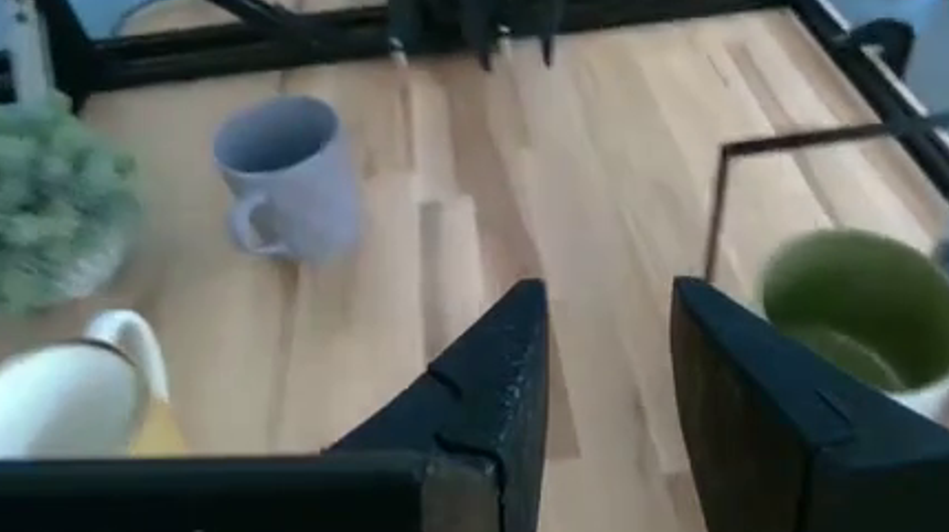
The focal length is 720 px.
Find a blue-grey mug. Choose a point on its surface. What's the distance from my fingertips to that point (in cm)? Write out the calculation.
Where the fingertips would meet: pixel (615, 308), depth ≈ 10.9 cm
Blue-grey mug: pixel (279, 144), depth ≈ 52.2 cm
Ahead = object depth - fingertip depth = 52.2 - 10.9 = 41.3 cm
Right of the fingertips ≈ -20.6 cm
Down from the fingertips ≈ -4.9 cm
Distance = √(ahead² + right² + down²) = √(41.3² + (-20.6)² + (-4.9)²) = 46.4 cm
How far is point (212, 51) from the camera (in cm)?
72.1
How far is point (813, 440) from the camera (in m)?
0.06
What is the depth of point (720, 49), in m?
0.71
